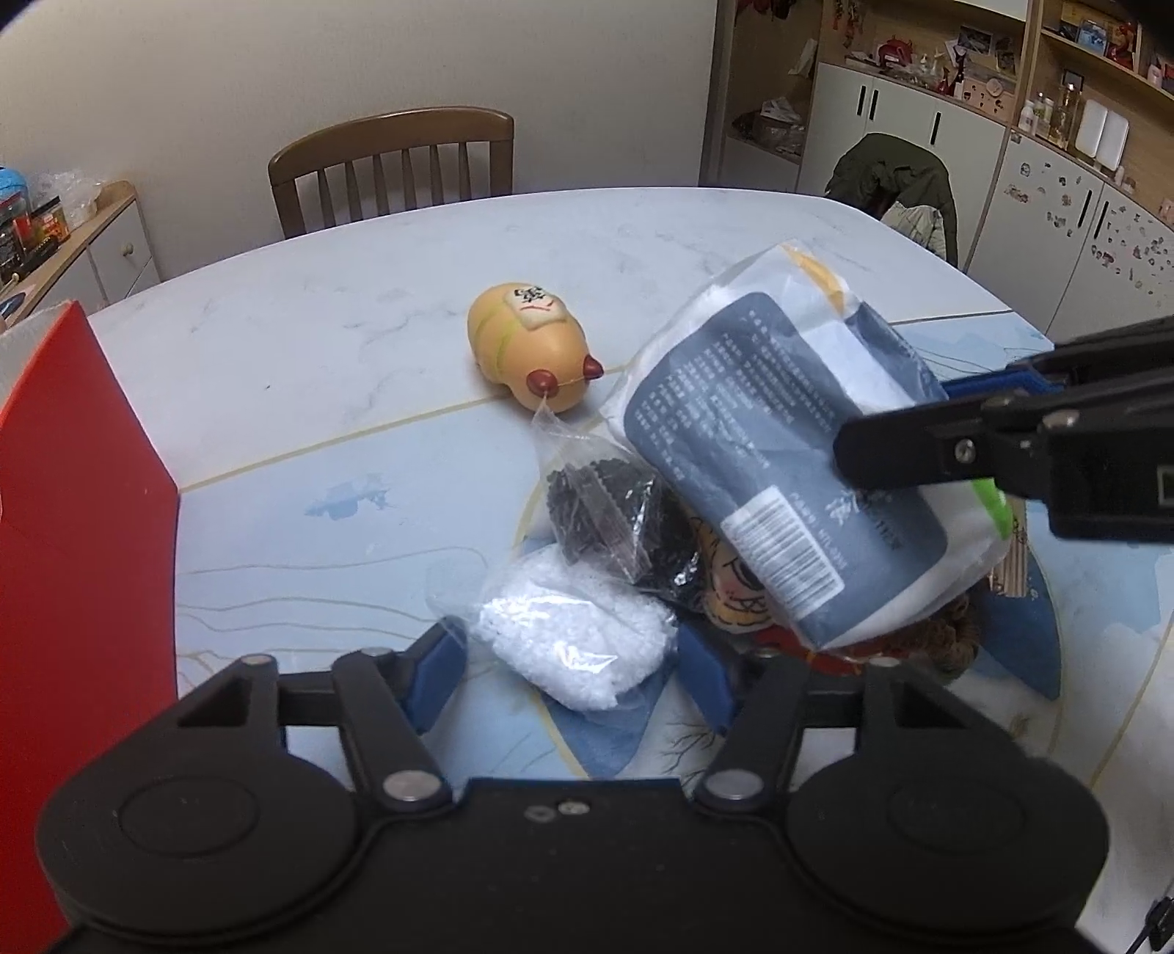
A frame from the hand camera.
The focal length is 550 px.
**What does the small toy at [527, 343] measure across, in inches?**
I'd put it at 1.8 inches.

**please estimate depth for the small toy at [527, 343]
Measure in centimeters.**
I'd say 21.7 centimeters.

